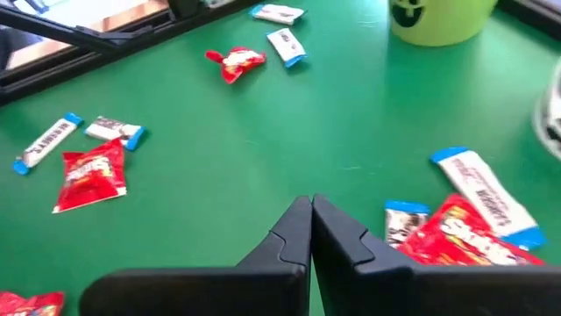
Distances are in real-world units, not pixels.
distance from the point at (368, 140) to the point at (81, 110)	40.1 cm.
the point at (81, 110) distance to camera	40.9 cm.
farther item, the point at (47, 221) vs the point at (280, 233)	The point at (47, 221).
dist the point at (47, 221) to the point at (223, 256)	21.3 cm.
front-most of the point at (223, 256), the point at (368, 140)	The point at (223, 256).
